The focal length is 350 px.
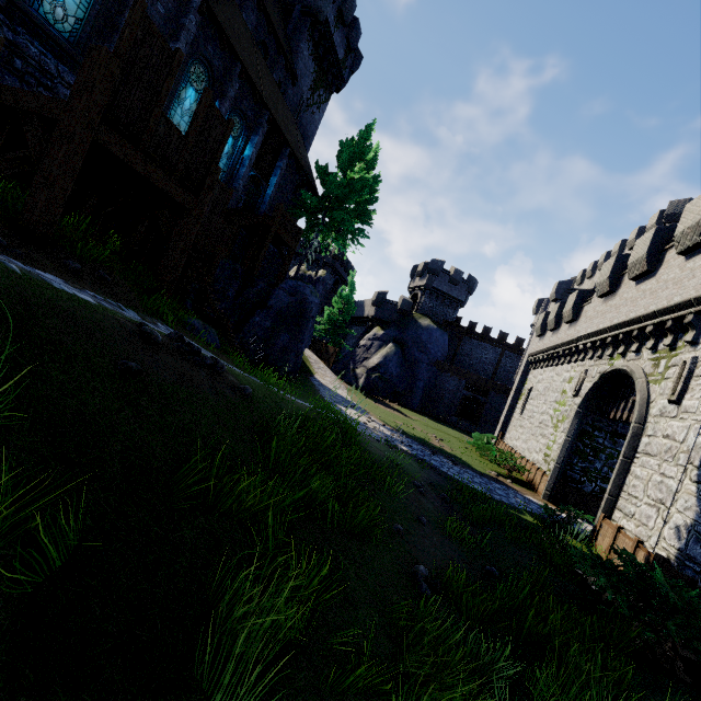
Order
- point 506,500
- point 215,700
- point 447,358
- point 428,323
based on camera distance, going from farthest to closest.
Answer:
point 447,358 → point 428,323 → point 506,500 → point 215,700

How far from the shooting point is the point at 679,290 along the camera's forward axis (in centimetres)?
1161

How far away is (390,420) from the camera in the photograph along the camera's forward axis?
2284 cm

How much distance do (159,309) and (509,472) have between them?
1908 centimetres

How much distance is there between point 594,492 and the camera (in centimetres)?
1611

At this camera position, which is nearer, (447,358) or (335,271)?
(447,358)

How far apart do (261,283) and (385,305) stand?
23.2 metres

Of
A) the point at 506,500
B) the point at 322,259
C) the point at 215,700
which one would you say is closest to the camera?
the point at 215,700

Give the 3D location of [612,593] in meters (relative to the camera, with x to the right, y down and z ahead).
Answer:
(4.84, 4.47, 6.46)

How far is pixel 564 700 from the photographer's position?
4.23m

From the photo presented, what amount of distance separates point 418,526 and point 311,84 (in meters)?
32.5

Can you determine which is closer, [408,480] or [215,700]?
[215,700]

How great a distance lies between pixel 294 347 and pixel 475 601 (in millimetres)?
19504

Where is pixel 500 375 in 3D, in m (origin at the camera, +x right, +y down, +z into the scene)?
(18.42, 3.04, 43.19)

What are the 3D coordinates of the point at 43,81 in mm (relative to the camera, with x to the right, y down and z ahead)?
(-8889, -7780, 10141)

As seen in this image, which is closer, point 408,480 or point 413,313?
point 408,480

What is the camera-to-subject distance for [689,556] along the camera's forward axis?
8.17m

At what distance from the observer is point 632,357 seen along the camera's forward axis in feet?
45.6

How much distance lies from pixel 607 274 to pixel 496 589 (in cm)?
1654

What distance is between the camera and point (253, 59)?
1839cm

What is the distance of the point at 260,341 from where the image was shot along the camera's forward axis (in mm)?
21812

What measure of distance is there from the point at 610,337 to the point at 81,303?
61.3 feet

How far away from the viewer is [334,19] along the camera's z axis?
86.9 feet
